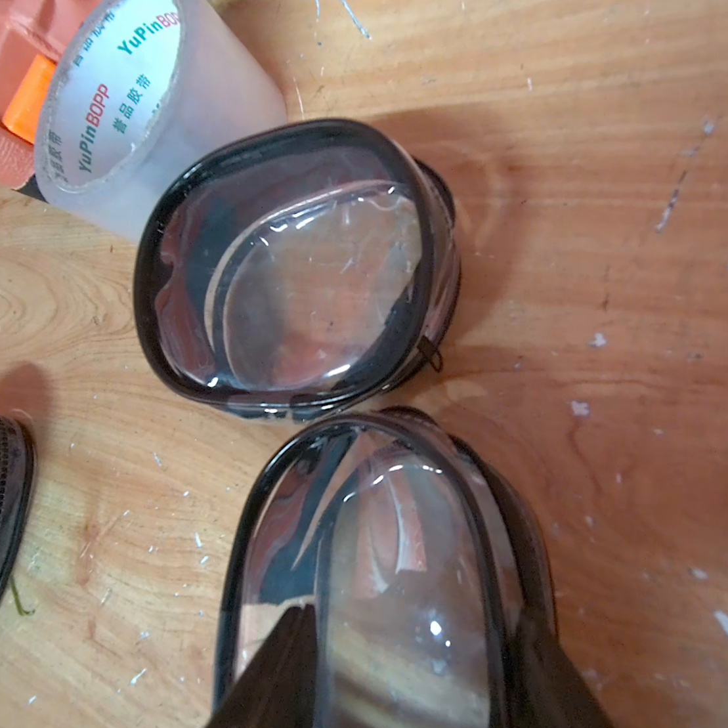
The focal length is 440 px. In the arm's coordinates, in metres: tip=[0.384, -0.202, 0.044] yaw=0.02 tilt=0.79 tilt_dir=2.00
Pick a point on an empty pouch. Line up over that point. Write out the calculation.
Empty pouch: pixel (293, 266)
Where the gripper would land: (451, 601)
Gap right in the picture ≈ -0.060 m
Gap up in the picture ≈ 0.105 m
Picture right, in the arm's axes = (cos(yaw), sin(yaw)) = (cos(0.02), sin(0.02)) = (1.000, 0.020)
Picture up, in the arm's axes = (-sin(yaw), cos(yaw)) = (-0.020, 1.000)
Move = gap right * picture right + gap up * picture up = -0.060 * (1.000, 0.020) + 0.105 * (-0.020, 1.000) = (-0.062, 0.104) m
Target = tip + move = (0.384, -0.202) + (-0.062, 0.104) = (0.322, -0.098) m
Length of the move = sqrt((-0.062)^2 + 0.104^2) = 0.121 m
Already lined up (within 0.02 m)? 0.121 >= 0.02, so no
